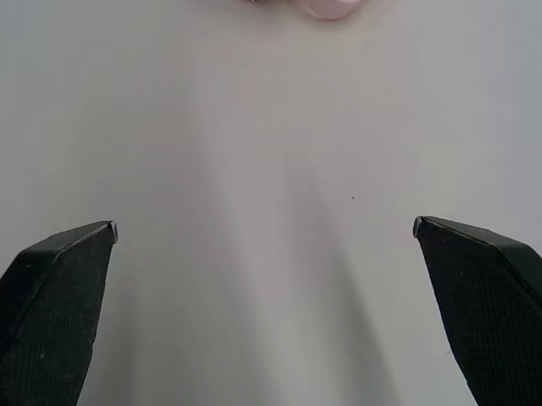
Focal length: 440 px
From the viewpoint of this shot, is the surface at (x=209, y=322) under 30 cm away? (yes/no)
yes

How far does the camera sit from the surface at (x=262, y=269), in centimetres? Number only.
16.1

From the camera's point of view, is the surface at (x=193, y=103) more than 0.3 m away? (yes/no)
no

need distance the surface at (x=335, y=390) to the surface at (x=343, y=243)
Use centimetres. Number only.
5.1

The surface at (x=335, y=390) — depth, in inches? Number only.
5.6

